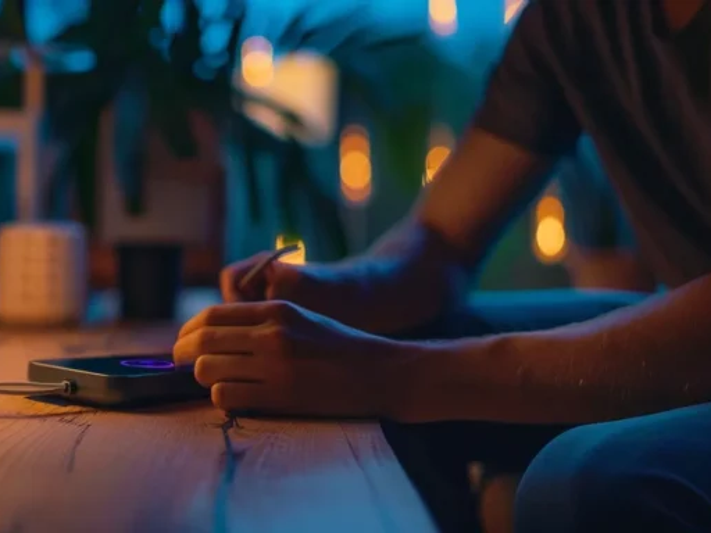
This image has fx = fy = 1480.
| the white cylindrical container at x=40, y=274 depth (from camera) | 1.5 m |
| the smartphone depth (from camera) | 0.9 m |
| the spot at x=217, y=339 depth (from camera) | 0.9 m |
